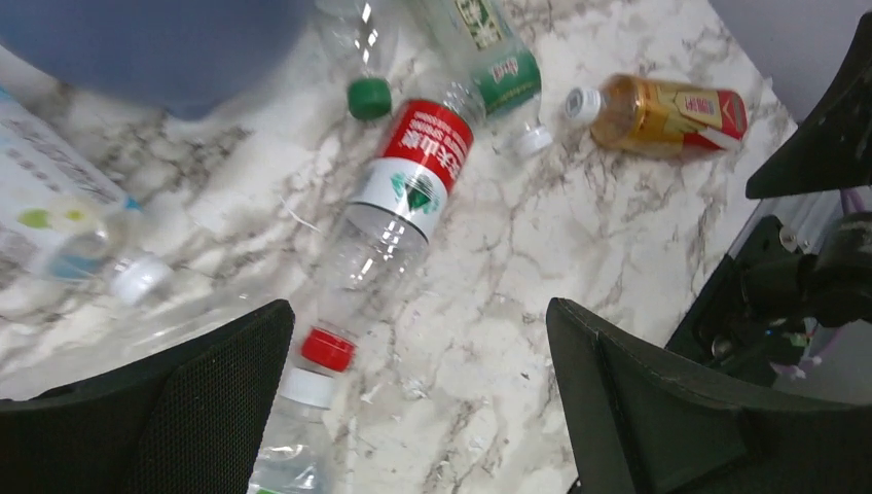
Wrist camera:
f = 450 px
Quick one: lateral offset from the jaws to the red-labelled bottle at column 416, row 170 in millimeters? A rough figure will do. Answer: left: 7
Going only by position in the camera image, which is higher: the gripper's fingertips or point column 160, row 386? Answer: the gripper's fingertips
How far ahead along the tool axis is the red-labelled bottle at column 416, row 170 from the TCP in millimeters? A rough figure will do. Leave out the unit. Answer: 150
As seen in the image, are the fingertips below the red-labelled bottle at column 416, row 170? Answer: yes
